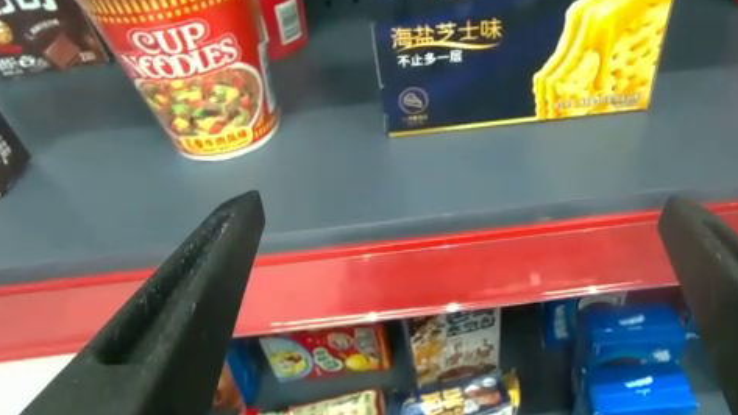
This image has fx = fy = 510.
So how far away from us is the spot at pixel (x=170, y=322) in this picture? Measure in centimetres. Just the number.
8.8
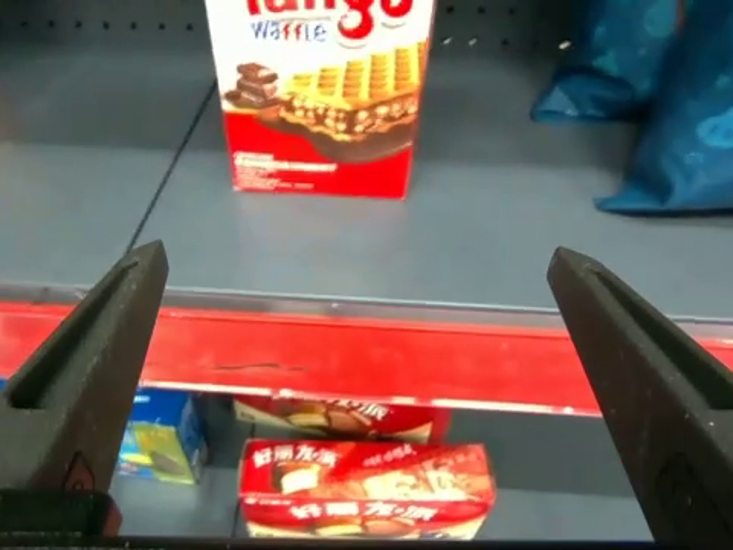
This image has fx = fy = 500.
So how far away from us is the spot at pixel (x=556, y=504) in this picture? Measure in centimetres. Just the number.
57.6
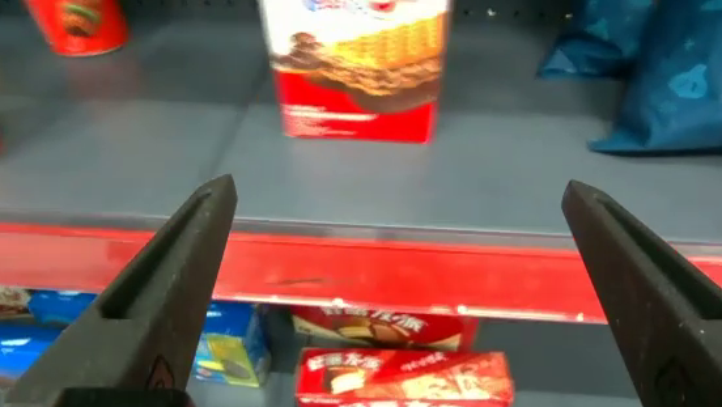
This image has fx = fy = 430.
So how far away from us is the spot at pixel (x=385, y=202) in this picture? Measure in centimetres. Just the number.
24.8
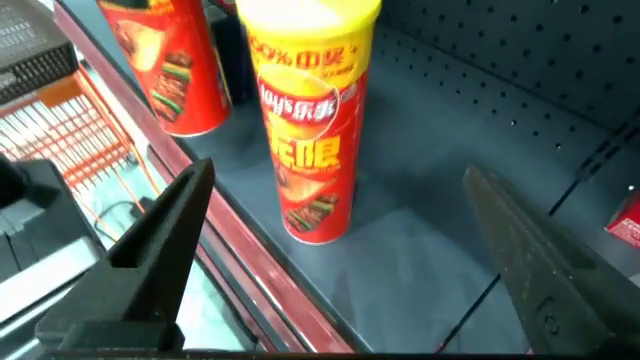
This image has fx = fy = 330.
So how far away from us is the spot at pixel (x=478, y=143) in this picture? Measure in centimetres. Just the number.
39.0
